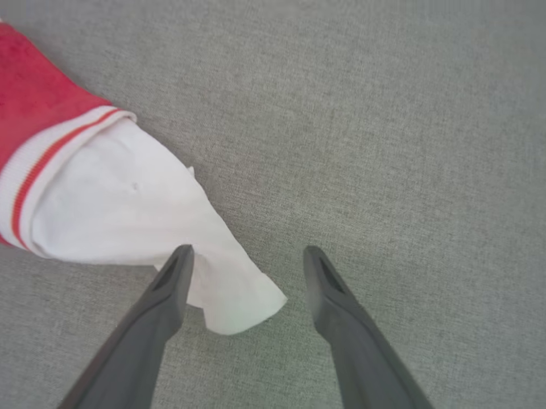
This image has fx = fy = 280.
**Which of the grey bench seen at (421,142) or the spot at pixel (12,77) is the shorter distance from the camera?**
spot at pixel (12,77)

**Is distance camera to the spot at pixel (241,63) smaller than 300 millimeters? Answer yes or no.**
yes

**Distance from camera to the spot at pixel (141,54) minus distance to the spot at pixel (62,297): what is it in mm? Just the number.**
24

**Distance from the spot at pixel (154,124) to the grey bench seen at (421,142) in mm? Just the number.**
156

